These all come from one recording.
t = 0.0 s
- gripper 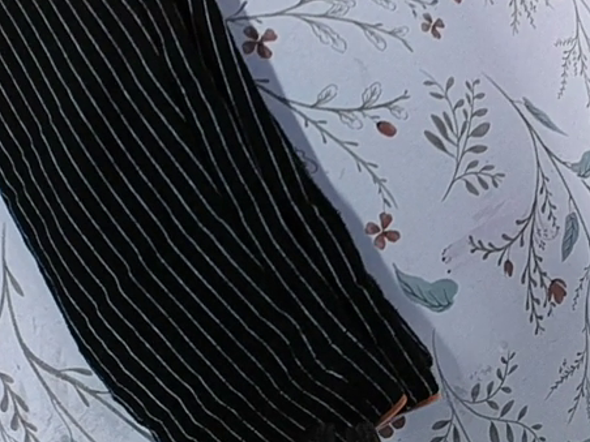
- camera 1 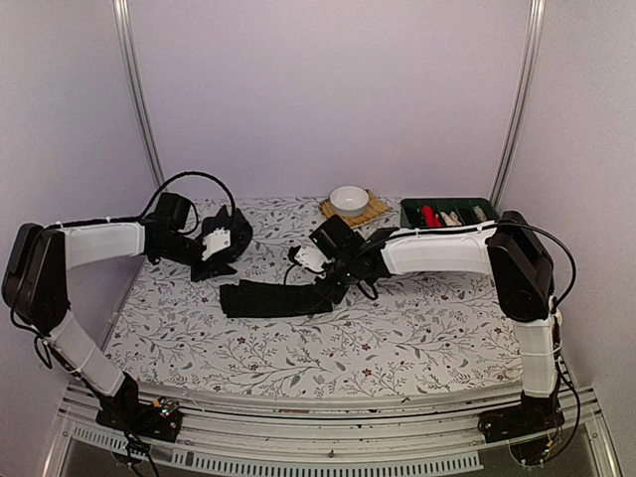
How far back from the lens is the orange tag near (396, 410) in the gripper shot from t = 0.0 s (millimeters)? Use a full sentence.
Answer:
The distance between the camera and the orange tag near (396, 410) in the gripper shot from t = 0.0 s comes out to 135mm.
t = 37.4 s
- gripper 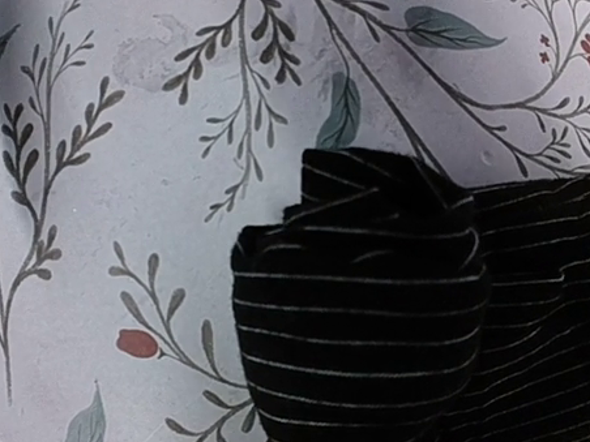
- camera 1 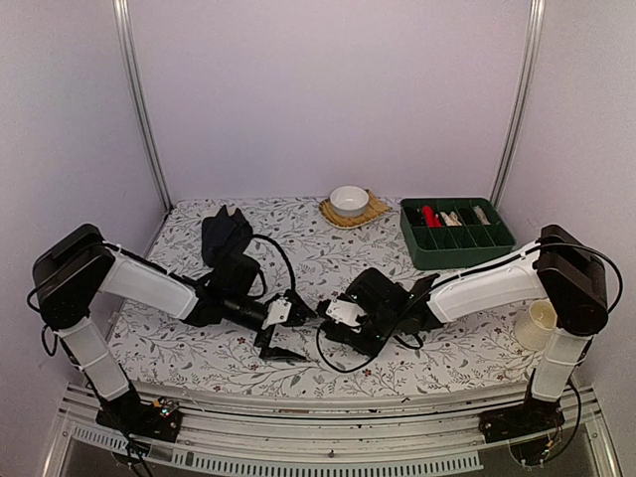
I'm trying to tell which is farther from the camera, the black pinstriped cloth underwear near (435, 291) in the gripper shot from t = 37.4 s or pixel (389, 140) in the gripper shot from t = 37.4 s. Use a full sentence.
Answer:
Ranking the black pinstriped cloth underwear near (435, 291) in the gripper shot from t = 37.4 s and pixel (389, 140) in the gripper shot from t = 37.4 s by depth, the farther comes out as pixel (389, 140) in the gripper shot from t = 37.4 s.
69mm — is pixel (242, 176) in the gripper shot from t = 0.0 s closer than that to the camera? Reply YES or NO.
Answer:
NO
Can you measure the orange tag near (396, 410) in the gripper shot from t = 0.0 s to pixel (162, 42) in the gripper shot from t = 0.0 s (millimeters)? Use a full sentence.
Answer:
Between the orange tag near (396, 410) in the gripper shot from t = 0.0 s and pixel (162, 42) in the gripper shot from t = 0.0 s, the distance is 145mm.
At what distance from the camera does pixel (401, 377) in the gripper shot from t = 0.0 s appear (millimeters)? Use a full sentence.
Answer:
Measured from the camera, pixel (401, 377) in the gripper shot from t = 0.0 s is 138mm away.
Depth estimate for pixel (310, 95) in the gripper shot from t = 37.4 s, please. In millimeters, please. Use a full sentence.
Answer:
The distance between the camera and pixel (310, 95) in the gripper shot from t = 37.4 s comes out to 111mm.
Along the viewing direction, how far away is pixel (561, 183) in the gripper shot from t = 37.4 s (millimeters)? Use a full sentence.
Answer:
By my estimate, pixel (561, 183) in the gripper shot from t = 37.4 s is 105mm from the camera.
